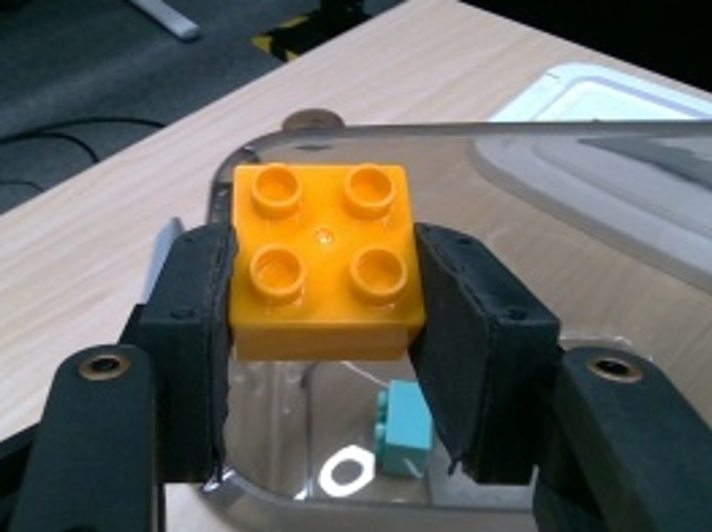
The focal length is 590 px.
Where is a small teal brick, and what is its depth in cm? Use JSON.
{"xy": [403, 424], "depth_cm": 25.7}
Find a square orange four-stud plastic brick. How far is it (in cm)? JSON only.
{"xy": [322, 242], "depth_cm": 10.6}
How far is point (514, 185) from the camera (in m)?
0.260
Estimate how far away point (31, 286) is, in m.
0.372
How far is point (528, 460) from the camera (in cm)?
7.6
